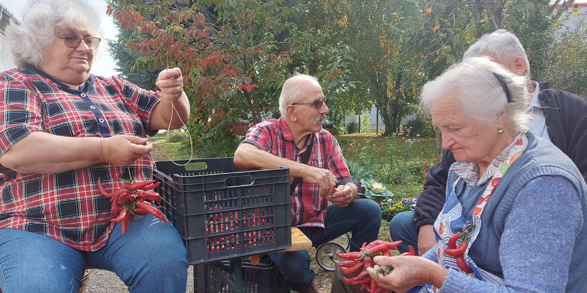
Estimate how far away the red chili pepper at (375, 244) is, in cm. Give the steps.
Edge pixels: (361, 248), (387, 241)
Real size ≈ 12.5 cm
Size in pixels = √((387 - 361)² + (248 - 241)²) = 27 px
Focal length ≈ 400 px
Distance = focal length × real size / size in pixels = 400 × 12.5 / 27 = 185.2 cm
